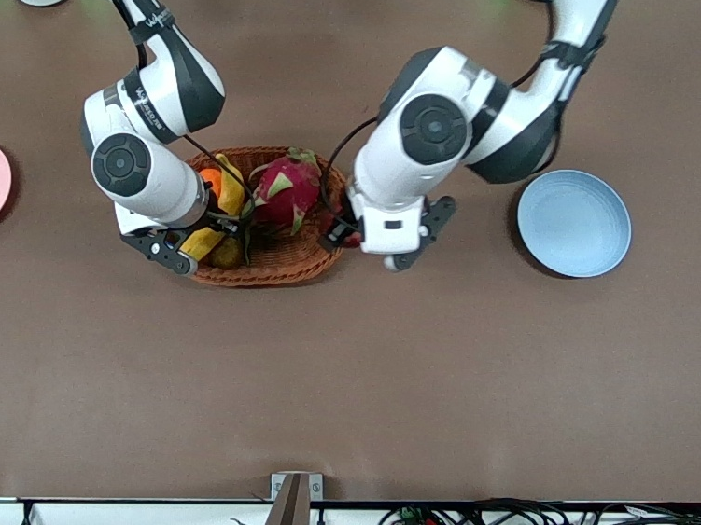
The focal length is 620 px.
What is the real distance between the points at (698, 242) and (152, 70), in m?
0.99
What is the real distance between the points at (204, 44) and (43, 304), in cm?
58.7
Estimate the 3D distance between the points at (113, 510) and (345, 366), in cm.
43.0
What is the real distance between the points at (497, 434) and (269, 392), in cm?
37.4
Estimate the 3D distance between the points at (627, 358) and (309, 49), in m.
0.80
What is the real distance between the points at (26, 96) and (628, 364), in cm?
120.5
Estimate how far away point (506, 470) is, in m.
0.97
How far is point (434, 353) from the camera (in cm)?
103.3
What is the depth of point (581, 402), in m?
1.00
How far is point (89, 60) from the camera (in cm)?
124.5
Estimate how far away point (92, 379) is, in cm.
103.1
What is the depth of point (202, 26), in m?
1.28
